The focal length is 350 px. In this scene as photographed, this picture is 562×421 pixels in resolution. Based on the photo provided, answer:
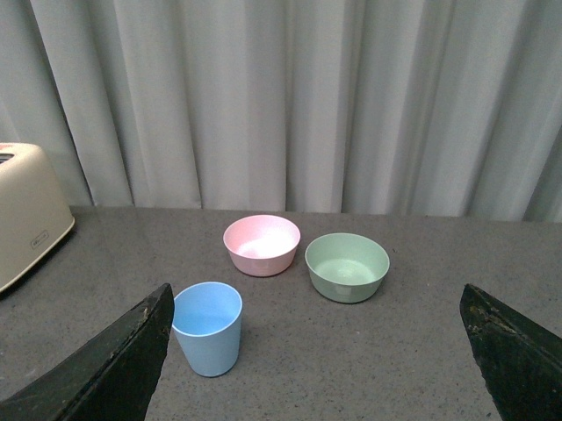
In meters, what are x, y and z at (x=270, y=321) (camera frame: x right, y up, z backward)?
(-0.015, -0.140, -0.457)

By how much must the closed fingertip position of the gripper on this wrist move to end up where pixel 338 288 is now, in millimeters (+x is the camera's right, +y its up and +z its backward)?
(67, -76, -362)

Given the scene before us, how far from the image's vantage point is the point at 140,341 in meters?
0.079

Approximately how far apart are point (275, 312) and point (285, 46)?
426 mm

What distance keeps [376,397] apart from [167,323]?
34.3 centimetres

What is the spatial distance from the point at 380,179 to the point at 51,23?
1.978 ft

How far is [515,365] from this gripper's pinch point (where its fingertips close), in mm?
52

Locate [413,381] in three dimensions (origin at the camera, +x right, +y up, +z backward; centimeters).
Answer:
(14.5, -18.4, -38.2)

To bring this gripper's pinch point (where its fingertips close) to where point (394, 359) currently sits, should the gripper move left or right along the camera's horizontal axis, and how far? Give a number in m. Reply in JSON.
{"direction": "right", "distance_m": 0.124}

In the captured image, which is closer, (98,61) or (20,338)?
(20,338)

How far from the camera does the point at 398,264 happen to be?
558 millimetres

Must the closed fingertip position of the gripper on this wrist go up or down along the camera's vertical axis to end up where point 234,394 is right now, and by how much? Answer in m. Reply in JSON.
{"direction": "down", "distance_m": 0.169}

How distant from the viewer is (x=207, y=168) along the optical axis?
0.683 metres

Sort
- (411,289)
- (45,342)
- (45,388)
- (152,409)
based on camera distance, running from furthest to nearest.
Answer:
1. (411,289)
2. (45,342)
3. (152,409)
4. (45,388)

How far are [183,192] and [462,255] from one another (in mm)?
522

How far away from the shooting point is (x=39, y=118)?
615 millimetres

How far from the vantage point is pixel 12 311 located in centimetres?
47.2

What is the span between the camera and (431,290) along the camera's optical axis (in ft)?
1.659

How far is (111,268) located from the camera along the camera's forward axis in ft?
1.809

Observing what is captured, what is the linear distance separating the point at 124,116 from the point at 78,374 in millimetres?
653

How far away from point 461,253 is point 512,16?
0.370m

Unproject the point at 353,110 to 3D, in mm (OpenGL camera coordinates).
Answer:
(130, 190, -634)

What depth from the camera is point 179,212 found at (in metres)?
0.698

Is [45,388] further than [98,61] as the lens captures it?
No

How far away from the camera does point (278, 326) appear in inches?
17.69

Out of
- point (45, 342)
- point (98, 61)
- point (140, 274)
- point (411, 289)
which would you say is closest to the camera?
point (45, 342)

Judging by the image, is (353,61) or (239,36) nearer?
(239,36)
